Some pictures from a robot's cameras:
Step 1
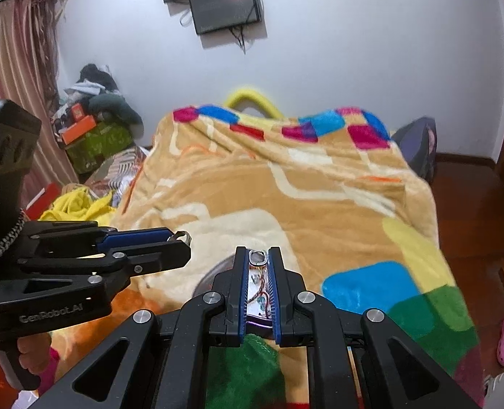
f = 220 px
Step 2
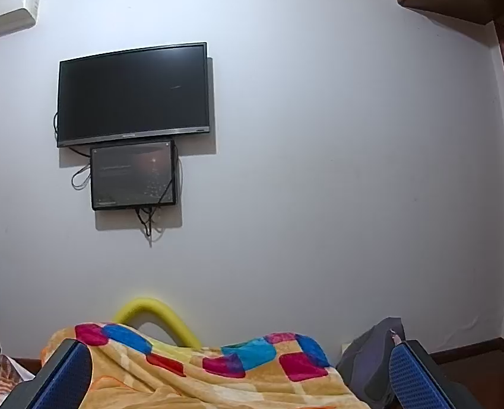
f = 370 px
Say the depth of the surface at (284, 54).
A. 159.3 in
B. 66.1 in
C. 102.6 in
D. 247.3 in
B
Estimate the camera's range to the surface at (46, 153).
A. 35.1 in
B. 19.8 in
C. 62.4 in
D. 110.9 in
C
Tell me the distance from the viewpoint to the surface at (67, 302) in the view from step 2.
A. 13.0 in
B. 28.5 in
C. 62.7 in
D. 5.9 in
C
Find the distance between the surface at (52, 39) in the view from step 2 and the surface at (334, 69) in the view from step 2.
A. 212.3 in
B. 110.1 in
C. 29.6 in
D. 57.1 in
D
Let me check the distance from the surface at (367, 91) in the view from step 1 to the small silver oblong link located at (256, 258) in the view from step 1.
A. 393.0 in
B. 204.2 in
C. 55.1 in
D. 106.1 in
C
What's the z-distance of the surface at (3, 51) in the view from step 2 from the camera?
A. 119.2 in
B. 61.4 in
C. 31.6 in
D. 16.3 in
B
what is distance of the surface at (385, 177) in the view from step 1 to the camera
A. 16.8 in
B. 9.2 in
A
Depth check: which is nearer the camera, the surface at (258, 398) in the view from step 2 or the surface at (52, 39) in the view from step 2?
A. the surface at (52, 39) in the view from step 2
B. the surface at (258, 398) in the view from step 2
B
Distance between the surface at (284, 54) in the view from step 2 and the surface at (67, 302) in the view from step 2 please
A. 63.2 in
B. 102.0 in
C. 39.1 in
A
